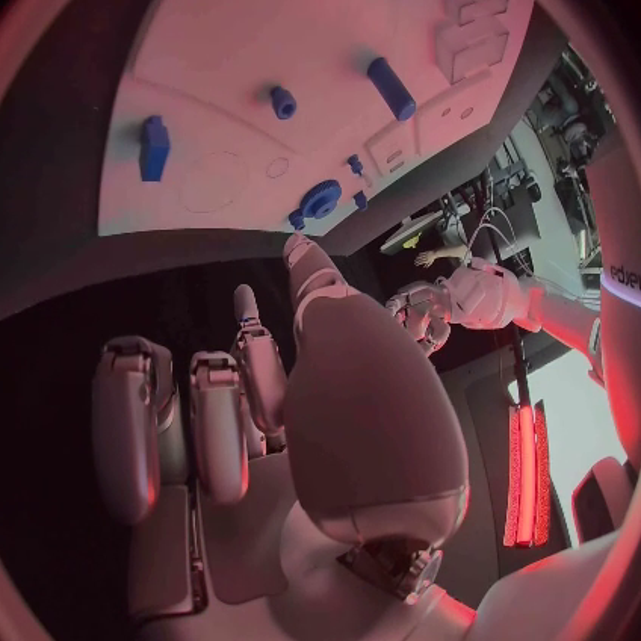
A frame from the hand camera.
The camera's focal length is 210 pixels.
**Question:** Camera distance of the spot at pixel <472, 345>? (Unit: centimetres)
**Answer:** 225.7 centimetres

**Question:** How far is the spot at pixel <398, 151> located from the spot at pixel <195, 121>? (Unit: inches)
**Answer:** 9.5 inches

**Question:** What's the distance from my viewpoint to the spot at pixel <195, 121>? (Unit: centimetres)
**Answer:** 8.7 centimetres

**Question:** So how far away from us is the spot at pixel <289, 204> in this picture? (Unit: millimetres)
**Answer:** 247 millimetres

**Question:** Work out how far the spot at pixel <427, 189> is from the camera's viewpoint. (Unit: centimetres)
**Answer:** 46.7 centimetres

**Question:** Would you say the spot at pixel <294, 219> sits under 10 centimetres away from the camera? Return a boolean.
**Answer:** False

